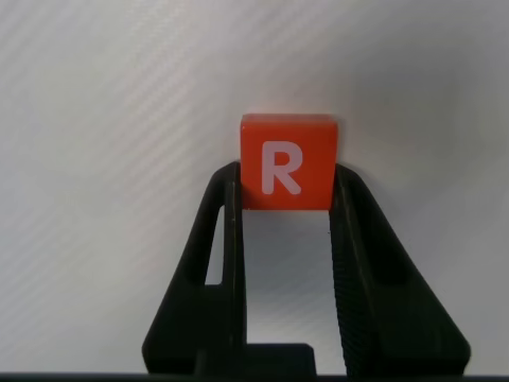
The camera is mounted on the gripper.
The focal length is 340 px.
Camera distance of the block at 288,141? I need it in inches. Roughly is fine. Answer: The depth is 4 inches.
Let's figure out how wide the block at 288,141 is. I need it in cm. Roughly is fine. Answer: Somewhere near 3 centimeters.
